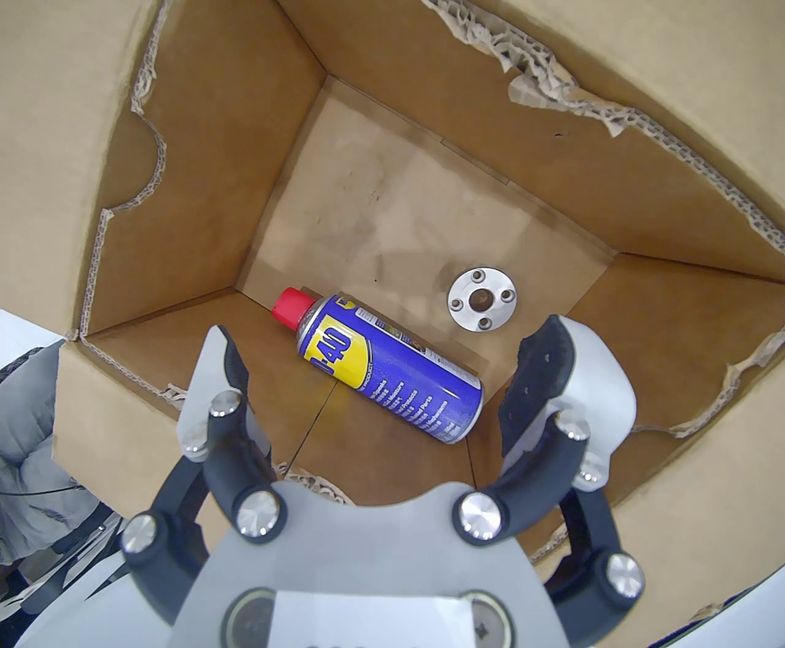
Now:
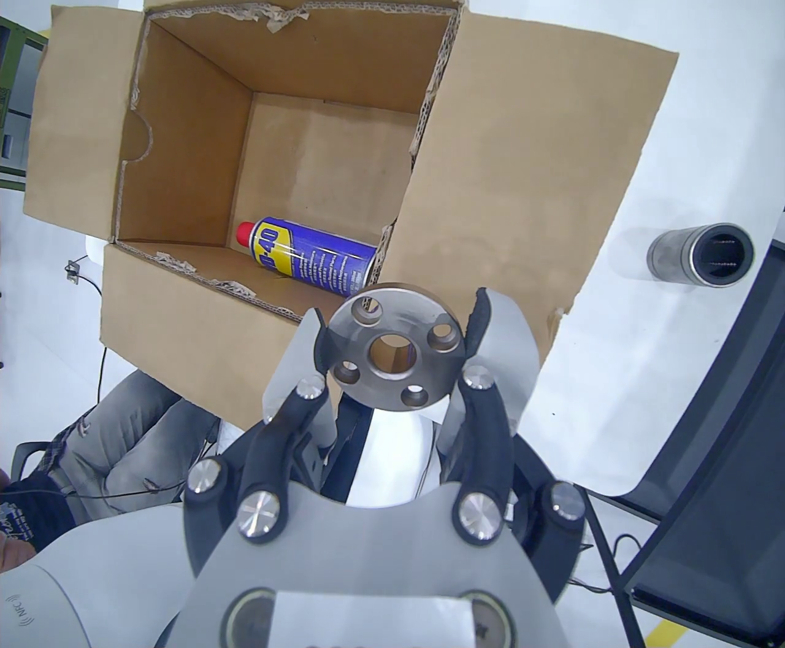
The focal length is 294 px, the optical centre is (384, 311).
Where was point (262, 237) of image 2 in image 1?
[325, 339]
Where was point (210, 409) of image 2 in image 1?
hidden
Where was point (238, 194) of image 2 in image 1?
[269, 224]
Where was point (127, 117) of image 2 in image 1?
[120, 124]
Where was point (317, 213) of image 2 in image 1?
[390, 293]
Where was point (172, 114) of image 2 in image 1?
[207, 115]
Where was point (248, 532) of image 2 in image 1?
on the gripper
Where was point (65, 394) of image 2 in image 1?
out of view
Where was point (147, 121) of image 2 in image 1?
[160, 133]
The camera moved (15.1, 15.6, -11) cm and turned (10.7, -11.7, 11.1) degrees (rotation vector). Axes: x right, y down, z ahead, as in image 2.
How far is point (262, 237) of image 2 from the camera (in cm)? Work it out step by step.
In image 1: (325, 339)
Lens distortion: small
With the camera's turn undone = (325, 339) rotated by (-10.7, 11.7, -11.1) degrees = (397, 400)
Shift in y = 400 - 237 = 163 px
Pixels from centre = 400 - 311 = 89 px
Depth = (focal length * move down - pixels from centre * move ahead) / shift = (294 * 15.6 - 89 * (-11)) / 163 = (4586.4 - (-979)) / 163 = 5565.4 / 163 = 34.1 cm
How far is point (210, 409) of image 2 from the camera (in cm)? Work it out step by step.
In image 1: hidden, so can't triangulate
Estimated depth: about 27.3 cm
